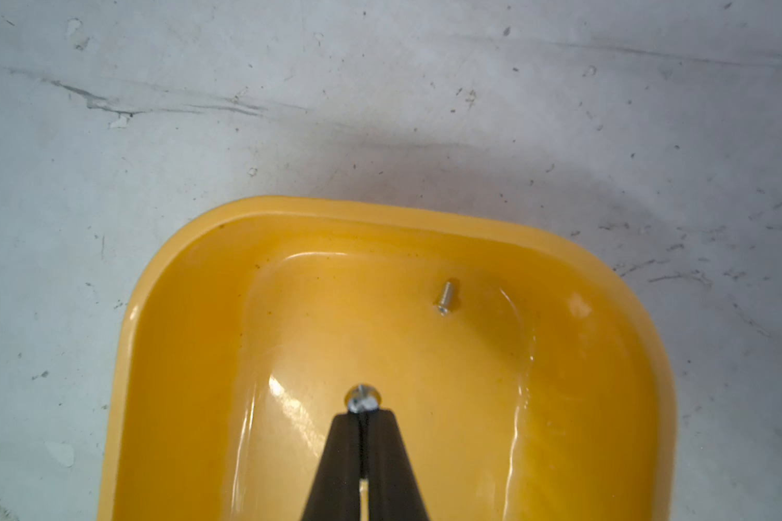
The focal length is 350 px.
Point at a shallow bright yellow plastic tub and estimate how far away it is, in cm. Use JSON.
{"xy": [281, 307], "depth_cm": 16.9}
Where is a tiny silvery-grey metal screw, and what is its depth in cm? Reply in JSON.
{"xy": [444, 301], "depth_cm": 15.9}
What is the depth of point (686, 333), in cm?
15.6
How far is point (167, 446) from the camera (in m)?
0.134
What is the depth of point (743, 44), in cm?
15.5
